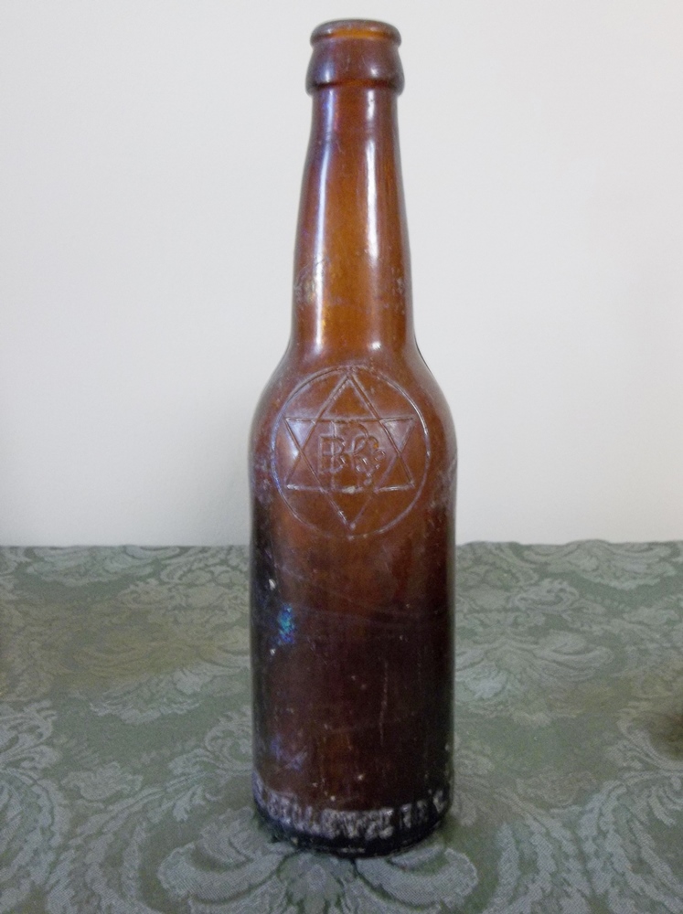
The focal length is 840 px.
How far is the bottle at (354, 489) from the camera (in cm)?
26.0
